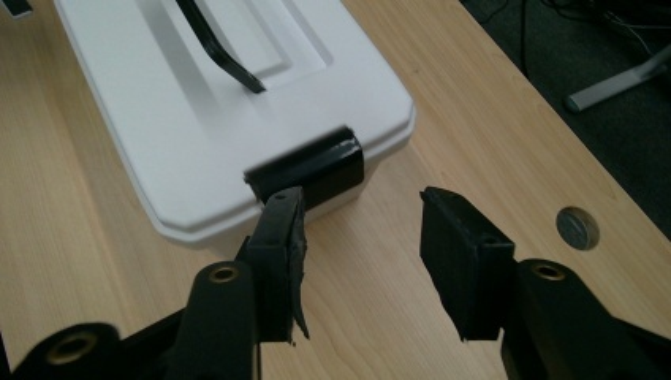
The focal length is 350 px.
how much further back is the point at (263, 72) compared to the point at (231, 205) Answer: Estimated 4.2 cm.
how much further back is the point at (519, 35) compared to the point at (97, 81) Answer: Estimated 110.4 cm.
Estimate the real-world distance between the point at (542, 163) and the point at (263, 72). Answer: roughly 32.5 cm
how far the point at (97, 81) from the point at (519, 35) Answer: About 149.0 cm.
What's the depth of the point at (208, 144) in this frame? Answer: Approximately 19.6 cm.
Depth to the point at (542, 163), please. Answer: Approximately 38.5 cm.
